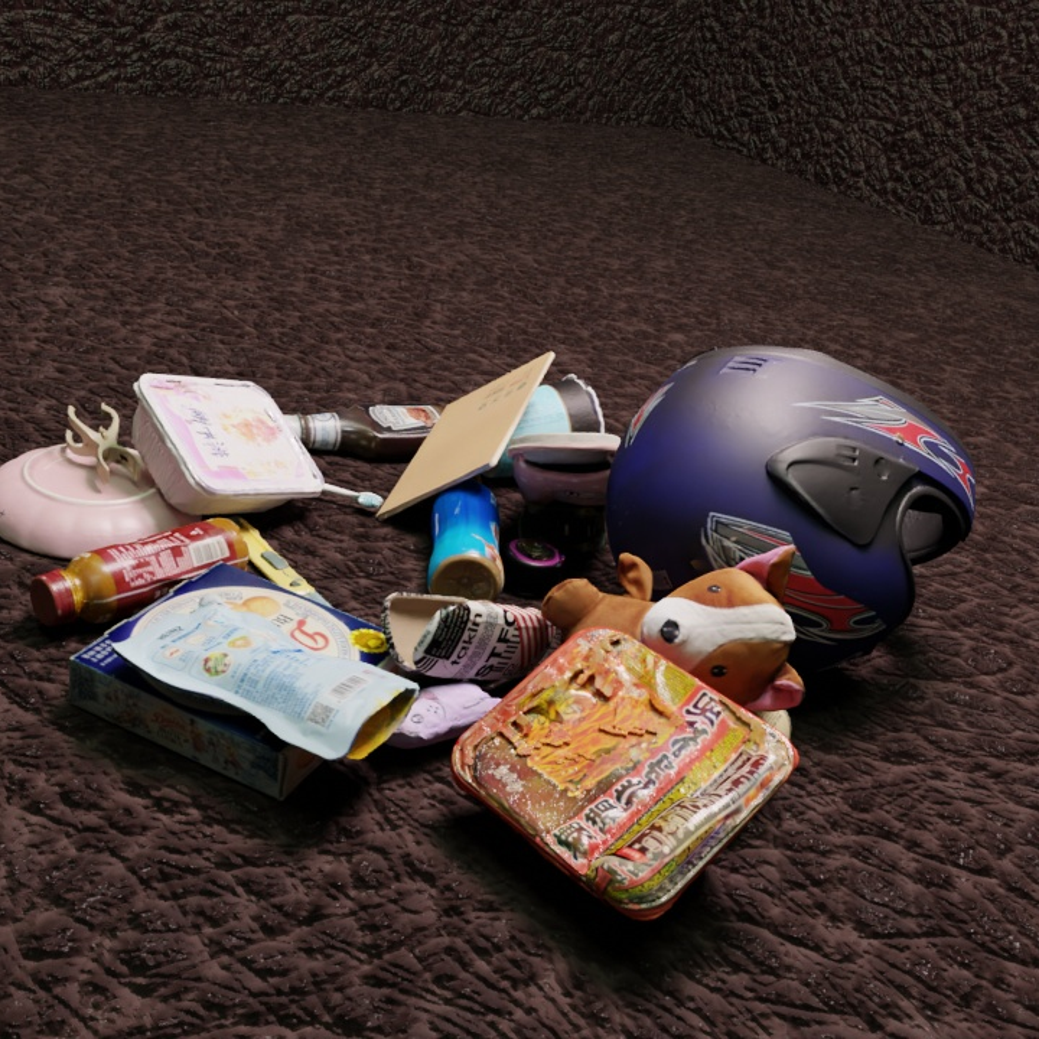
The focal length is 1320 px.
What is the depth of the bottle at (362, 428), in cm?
140.0
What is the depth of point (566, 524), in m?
1.25
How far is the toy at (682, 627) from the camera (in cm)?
97.9
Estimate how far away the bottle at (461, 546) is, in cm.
121.1
